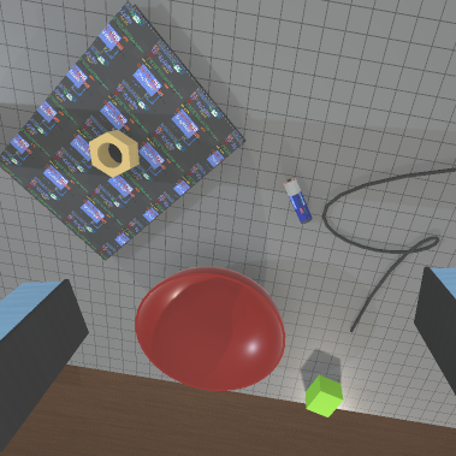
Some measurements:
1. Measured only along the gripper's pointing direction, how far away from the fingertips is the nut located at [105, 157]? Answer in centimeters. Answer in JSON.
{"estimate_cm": 24.5}
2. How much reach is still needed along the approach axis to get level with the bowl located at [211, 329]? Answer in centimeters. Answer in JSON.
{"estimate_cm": 25.4}
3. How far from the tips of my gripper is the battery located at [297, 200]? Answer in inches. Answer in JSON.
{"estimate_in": 9.9}
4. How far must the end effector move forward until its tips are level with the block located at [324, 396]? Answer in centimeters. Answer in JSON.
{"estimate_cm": 22.1}
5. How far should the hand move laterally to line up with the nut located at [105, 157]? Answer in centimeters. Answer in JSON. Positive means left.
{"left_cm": 16.3}
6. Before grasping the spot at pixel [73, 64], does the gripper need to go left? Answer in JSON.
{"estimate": true}
